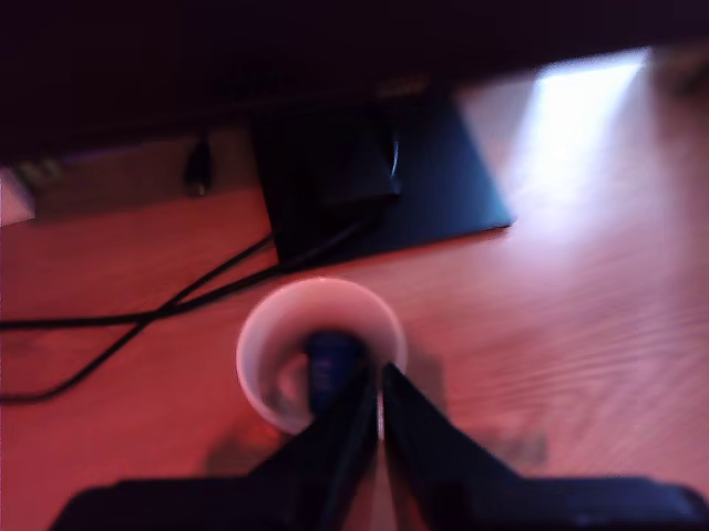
> Tell me the distance from the viewpoint to the blue coffee capsule at (334,368).
11.2 inches
> What's the depth of the point at (248,86) in this frame?
10.4 inches
> Could you check if the point at (677,76) is closer to the camera than 8 inches? Yes or no?
no
